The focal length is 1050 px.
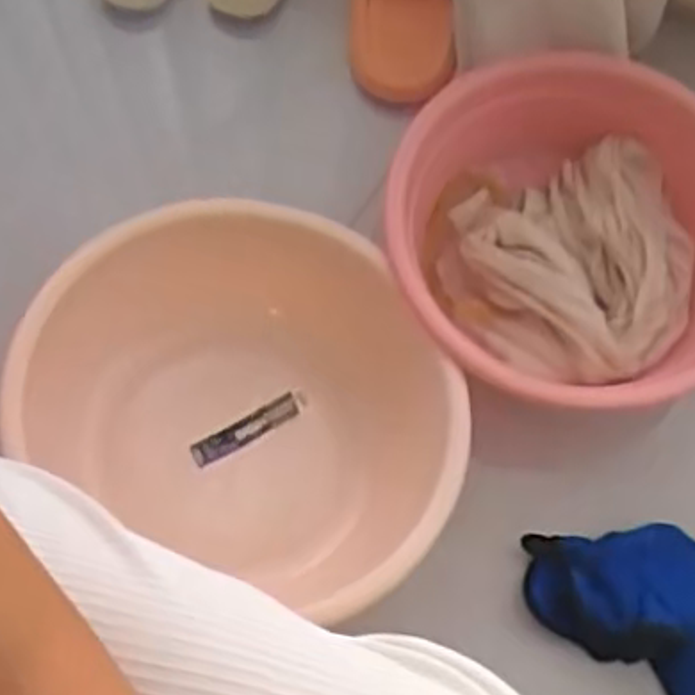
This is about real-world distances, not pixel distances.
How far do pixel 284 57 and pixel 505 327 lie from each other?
1.092 feet

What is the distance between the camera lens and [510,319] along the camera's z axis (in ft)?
2.820

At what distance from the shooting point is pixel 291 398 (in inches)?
33.02

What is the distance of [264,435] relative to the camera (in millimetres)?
832

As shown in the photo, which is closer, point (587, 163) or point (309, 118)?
point (587, 163)

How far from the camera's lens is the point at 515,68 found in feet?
2.821

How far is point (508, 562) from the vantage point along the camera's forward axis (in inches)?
32.28

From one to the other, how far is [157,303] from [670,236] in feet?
1.419

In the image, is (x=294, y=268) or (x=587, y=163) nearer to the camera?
(x=294, y=268)

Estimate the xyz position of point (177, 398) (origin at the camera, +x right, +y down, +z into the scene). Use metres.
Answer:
(-0.136, 0.040, 0.835)

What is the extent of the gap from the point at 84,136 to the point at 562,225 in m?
1.056

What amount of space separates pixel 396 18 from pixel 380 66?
0.046m

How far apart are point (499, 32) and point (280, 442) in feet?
1.297

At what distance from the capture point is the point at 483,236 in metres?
0.859

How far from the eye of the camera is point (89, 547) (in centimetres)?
41.0

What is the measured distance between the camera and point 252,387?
837 mm

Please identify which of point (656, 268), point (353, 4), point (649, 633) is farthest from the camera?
point (353, 4)

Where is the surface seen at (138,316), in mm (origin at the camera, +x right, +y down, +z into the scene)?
(-168, -25, 836)

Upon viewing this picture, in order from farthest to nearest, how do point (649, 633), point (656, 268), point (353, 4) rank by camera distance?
point (353, 4)
point (656, 268)
point (649, 633)

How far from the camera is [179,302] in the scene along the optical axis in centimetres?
83.1

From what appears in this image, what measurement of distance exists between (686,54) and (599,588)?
0.501 metres

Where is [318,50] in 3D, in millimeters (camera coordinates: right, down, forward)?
(-27, -273, 944)

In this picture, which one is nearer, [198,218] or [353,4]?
[198,218]
